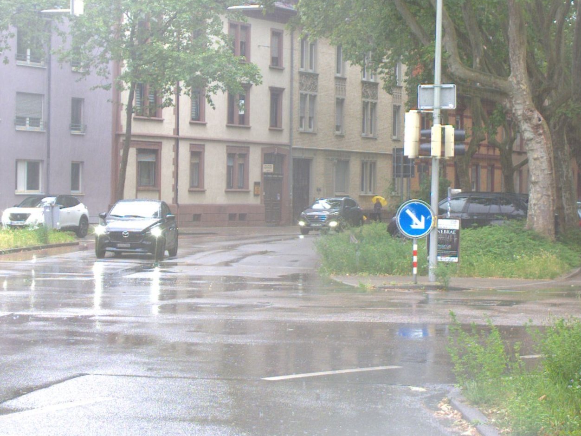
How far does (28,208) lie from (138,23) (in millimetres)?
11169

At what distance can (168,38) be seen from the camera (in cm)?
6285

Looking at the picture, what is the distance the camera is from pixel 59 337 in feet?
49.9

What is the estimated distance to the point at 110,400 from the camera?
1103cm

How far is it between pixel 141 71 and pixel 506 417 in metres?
54.5

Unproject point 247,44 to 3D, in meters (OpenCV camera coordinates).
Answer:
(-1.82, -7.28, 66.98)

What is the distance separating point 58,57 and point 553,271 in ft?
92.5

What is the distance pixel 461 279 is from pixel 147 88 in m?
40.1

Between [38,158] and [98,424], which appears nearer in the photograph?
[98,424]

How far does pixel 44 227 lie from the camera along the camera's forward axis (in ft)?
153

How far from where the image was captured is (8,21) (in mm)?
55057

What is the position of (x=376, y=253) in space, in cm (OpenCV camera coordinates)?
(175, 72, 3265)

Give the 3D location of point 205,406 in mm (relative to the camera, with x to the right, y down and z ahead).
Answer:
(-578, 1278, 10877)

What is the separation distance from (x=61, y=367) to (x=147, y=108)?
54.9 meters

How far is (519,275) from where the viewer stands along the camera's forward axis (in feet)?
105

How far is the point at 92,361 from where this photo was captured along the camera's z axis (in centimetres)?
1315

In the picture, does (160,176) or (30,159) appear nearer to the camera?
(30,159)

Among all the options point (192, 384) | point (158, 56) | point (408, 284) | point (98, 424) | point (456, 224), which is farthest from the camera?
point (158, 56)

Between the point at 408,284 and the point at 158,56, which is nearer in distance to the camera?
the point at 408,284

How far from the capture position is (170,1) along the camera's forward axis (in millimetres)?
63013

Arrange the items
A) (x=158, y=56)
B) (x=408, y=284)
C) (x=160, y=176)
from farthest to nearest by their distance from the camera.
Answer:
(x=160, y=176) → (x=158, y=56) → (x=408, y=284)

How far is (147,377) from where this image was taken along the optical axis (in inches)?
487

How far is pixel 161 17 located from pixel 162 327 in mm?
59785
